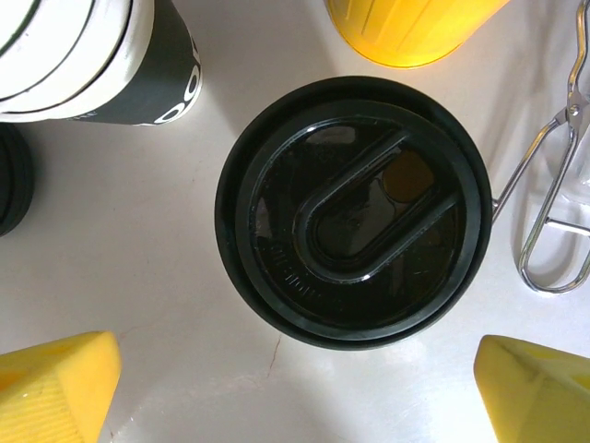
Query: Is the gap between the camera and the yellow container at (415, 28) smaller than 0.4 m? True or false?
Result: True.
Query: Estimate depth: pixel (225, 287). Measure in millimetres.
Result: That's 237 mm.
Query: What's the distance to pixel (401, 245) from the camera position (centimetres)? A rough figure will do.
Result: About 11 cm from the camera.
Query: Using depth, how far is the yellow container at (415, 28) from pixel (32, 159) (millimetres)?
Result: Best guess: 238 mm.
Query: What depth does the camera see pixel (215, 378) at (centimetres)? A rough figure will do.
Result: Its depth is about 25 cm.
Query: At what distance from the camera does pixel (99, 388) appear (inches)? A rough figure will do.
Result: 3 in.
